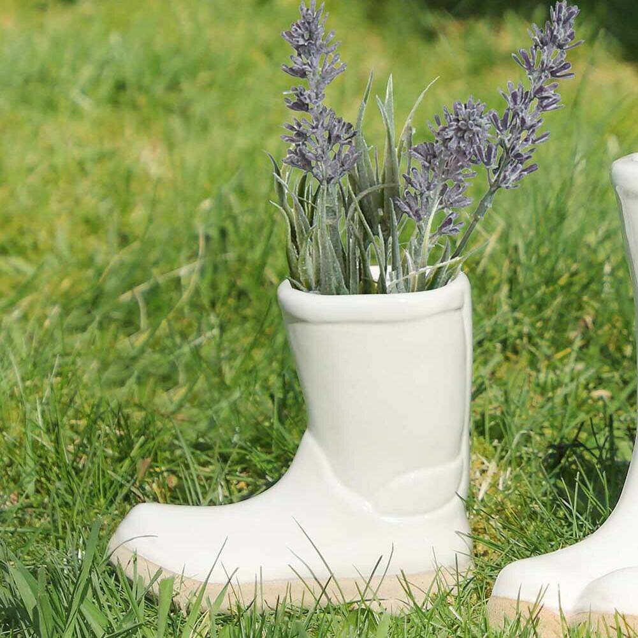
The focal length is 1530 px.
> the boot shaft at pixel (387, 391), width
Just about 0.071 m.
> Tell me how wide the lavender flower at pixel (447, 164) is.
I'd put it at 0.029 m.
> What gripper opening do I need for the green lavender stem at pixel (476, 219)?
I'd say 0.003 m.
> Range to the boot toe at pixel (540, 583)?
Somewhere near 0.602 m.
> Next, the distance between the lavender flower at pixel (447, 164) and the boot shaft at pixel (387, 391).
Around 0.097 m.
